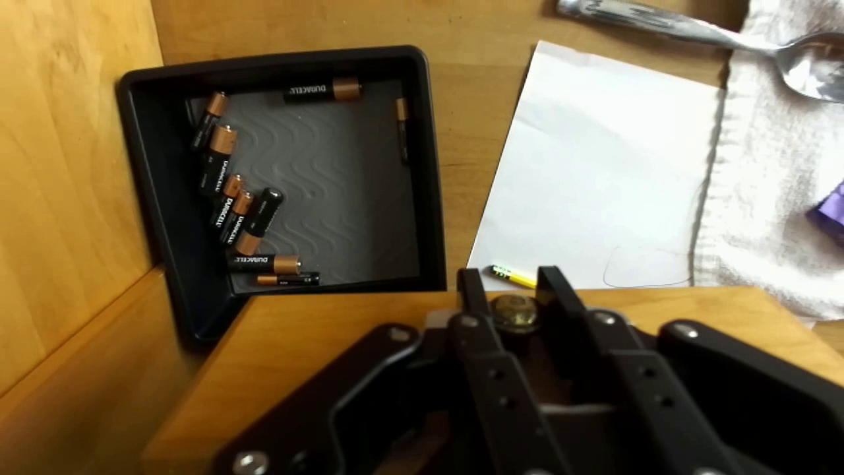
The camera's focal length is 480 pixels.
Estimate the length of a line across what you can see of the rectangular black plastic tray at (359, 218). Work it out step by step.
True size ≈ 17.1 cm
Edge pixels: (145, 210), (438, 174)
Apparent size = √((438 − 145)² + (210 − 174)²) = 295 px
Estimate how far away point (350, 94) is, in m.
0.30
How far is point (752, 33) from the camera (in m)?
0.29
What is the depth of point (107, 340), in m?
0.25
